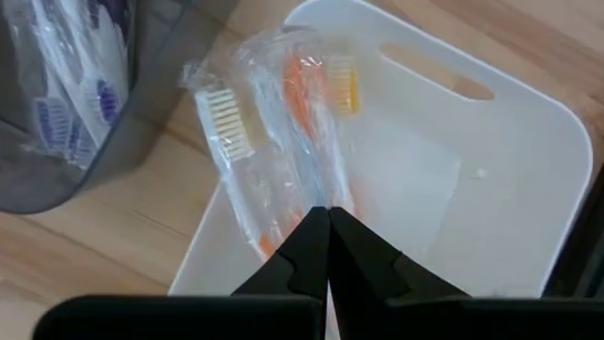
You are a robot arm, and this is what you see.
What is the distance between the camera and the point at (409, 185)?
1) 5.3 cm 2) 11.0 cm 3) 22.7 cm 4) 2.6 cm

3

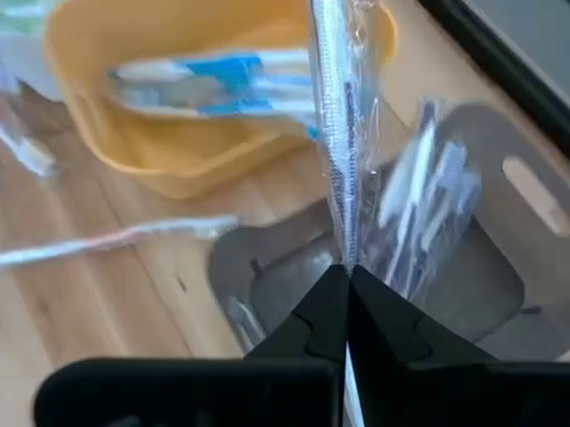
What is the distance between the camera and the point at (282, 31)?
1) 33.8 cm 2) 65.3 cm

1

